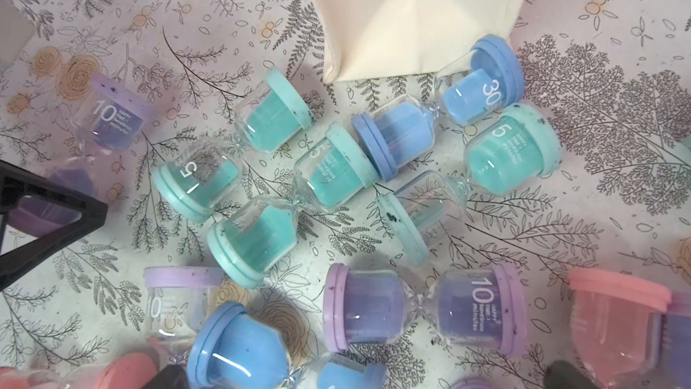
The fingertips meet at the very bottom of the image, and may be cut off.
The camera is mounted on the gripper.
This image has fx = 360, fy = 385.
The separation between the fingertips and the teal cap at (523, 113) measures 162 millimetres.
